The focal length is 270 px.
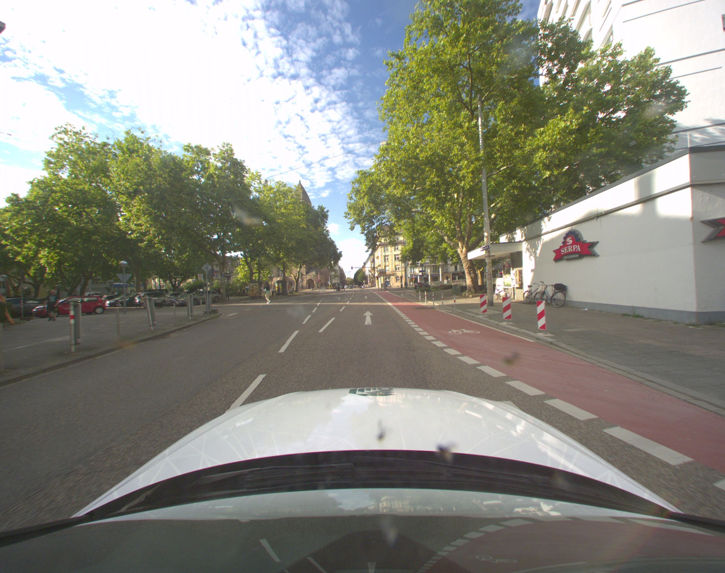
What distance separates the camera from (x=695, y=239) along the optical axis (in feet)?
22.9

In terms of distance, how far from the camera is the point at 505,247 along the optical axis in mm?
16005

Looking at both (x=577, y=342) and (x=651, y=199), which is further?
(x=651, y=199)

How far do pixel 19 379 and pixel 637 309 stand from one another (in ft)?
50.0

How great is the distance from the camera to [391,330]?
29.0 ft

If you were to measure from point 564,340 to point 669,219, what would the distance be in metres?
4.79

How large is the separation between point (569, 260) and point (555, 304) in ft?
6.50

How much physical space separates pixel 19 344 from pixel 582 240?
1925 centimetres

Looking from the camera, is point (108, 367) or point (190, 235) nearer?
point (108, 367)

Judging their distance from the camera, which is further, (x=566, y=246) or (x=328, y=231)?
(x=328, y=231)

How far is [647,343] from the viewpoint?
576cm

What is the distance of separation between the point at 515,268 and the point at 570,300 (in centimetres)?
540

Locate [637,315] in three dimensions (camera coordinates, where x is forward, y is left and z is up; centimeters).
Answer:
(857, -852, -95)

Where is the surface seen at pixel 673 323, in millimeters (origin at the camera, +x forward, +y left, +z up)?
(7302, -8223, -1009)

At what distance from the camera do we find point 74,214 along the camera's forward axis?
29.5m

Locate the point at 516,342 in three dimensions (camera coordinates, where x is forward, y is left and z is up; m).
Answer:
(6.54, -3.58, -1.38)

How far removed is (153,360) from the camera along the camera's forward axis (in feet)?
18.8

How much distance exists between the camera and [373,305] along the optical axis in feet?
61.4

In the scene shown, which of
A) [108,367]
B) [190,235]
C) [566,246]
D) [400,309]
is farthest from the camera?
[190,235]

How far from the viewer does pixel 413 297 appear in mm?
28427

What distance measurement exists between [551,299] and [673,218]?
5730 mm

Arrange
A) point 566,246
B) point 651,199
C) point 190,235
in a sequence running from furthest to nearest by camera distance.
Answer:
point 190,235
point 566,246
point 651,199

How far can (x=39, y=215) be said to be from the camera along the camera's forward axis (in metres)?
27.4
